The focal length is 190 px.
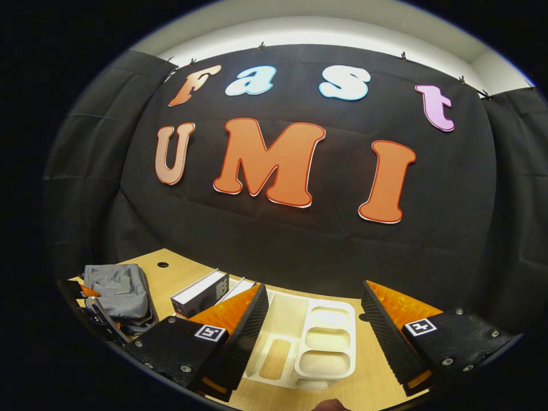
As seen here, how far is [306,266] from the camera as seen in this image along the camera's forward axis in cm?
63.2

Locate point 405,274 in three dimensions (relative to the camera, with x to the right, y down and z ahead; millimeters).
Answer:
(486, 303, 518)

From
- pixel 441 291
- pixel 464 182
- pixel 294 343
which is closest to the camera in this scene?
pixel 294 343

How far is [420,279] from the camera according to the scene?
1.627 ft

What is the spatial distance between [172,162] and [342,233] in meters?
0.789

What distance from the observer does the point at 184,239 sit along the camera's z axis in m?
0.781

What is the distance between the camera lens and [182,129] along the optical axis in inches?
27.53

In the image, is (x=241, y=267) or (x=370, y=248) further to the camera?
(x=241, y=267)

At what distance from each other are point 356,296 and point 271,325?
407 millimetres

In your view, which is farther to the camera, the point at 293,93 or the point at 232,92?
the point at 232,92

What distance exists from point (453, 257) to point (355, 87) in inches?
33.82

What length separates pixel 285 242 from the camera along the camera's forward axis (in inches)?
25.09

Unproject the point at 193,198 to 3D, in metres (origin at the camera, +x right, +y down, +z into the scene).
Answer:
(-0.341, -0.035, 0.724)

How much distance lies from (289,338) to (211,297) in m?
0.247

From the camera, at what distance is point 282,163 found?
583mm

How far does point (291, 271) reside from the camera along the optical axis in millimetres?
653

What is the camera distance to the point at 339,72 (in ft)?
1.632
